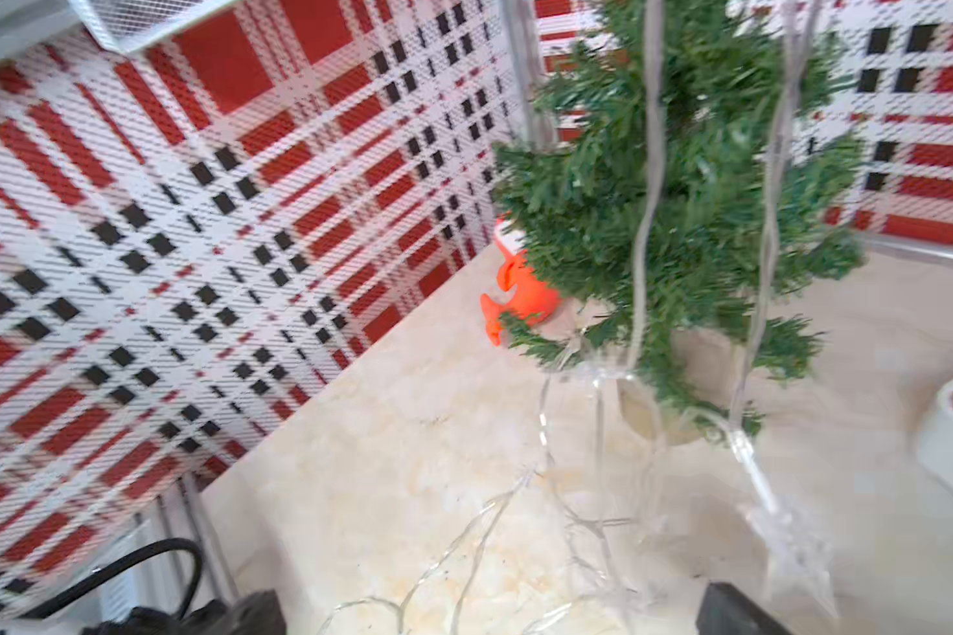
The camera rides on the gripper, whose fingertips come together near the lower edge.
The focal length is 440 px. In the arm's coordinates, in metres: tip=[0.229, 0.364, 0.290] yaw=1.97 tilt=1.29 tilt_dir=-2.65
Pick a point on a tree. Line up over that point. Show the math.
Tree: at (569, 194)
Going straight down, the gripper lands: below the image
Offset right in the image ≈ 0.045 m
Offset up in the image ≈ 0.222 m
Image right, in the arm's axes = (cos(yaw), sin(yaw)) = (cos(1.97), sin(1.97)) = (-0.389, 0.921)
Image up, in the arm's axes = (-sin(yaw), cos(yaw)) = (-0.921, -0.389)
Move = offset right * image right + offset up * image up = 0.045 * (-0.389, 0.921) + 0.222 * (-0.921, -0.389) = (-0.222, -0.045) m
Goal = tip + move = (0.229, 0.364) + (-0.222, -0.045) = (0.007, 0.319) m
Distance to move = sqrt((-0.222)^2 + (-0.045)^2) = 0.227 m
Lined up before moving (within 0.02 m)? 0.227 >= 0.02, so no
